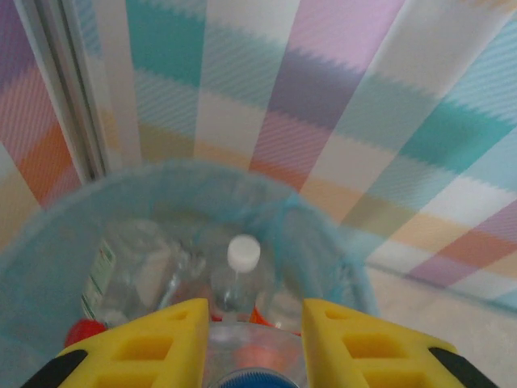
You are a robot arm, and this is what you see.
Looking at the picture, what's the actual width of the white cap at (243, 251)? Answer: 0.032 m
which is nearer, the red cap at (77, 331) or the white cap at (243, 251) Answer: the red cap
